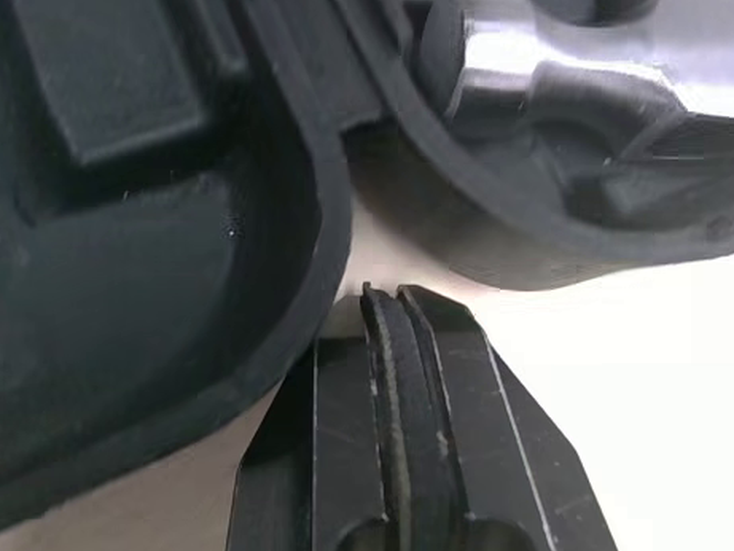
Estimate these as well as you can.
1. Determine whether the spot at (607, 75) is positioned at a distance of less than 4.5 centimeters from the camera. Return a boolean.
False
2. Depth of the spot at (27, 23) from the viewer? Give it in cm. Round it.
I'd estimate 9 centimeters.
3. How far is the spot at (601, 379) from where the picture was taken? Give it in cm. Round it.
It's about 11 centimeters away.
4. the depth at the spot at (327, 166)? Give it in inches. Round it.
Close to 3 inches.
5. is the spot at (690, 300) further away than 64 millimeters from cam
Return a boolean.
True
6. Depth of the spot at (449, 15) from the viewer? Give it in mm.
It's 92 millimeters away.
